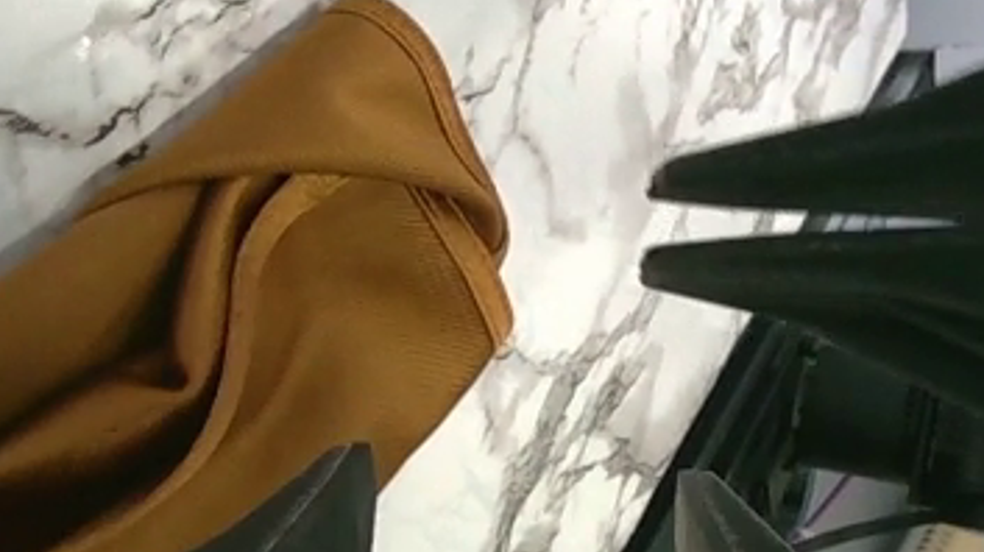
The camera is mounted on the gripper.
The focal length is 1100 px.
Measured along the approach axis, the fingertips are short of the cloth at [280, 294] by 5 centimeters.
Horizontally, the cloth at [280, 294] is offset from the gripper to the left.
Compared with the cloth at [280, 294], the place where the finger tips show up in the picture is lower.
